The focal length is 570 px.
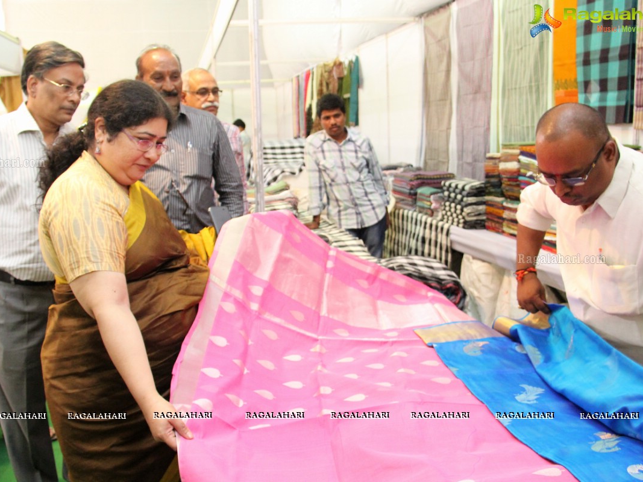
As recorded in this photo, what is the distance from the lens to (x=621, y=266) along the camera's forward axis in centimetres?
163

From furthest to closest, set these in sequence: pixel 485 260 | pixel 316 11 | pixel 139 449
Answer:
pixel 316 11 > pixel 485 260 > pixel 139 449

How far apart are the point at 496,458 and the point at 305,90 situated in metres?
7.26

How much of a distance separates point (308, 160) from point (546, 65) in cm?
172

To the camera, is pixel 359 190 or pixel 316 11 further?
pixel 316 11

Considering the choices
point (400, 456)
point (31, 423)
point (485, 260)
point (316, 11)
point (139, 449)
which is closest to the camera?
point (400, 456)

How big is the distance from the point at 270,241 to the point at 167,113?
806 mm

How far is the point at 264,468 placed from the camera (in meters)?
1.29

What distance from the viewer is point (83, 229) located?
1.33 metres

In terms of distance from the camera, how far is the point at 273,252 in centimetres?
224

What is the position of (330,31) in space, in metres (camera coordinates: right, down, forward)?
(0.11, -2.53, 6.92)

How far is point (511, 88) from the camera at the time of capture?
12.8 ft

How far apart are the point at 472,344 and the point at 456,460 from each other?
0.69 m

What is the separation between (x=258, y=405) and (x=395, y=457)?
0.42 meters

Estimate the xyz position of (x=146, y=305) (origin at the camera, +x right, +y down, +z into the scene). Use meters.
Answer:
(-0.48, 0.18, 1.57)

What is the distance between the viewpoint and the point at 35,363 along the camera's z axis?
7.10 feet

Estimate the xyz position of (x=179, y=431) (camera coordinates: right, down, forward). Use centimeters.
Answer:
(-32, 43, 130)

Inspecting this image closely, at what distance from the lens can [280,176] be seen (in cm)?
580

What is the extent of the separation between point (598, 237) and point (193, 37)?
10.6 ft

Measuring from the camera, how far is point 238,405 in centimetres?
150

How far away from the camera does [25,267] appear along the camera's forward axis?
204 centimetres

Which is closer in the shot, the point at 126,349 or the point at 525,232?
the point at 126,349

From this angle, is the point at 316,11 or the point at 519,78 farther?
the point at 316,11
